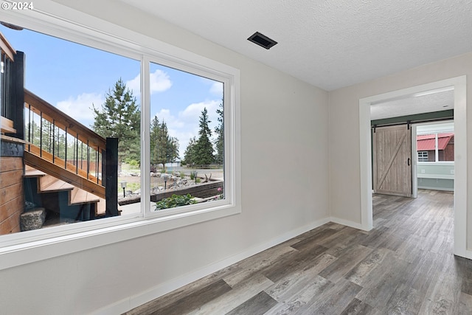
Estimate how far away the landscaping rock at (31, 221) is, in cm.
132.4
